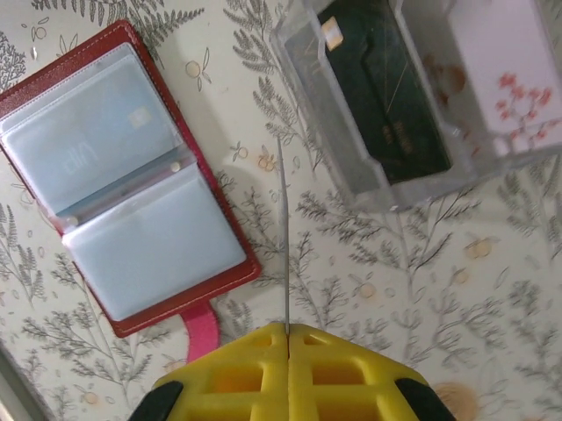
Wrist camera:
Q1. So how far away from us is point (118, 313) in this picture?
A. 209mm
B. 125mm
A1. A

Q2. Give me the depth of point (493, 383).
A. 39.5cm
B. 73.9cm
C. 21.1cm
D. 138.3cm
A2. C

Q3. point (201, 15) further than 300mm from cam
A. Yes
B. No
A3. B

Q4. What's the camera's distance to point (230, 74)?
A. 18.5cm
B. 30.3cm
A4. A

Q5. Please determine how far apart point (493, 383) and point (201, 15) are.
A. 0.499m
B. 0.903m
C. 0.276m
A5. C

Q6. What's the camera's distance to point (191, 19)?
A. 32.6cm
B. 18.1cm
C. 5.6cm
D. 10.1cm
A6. B

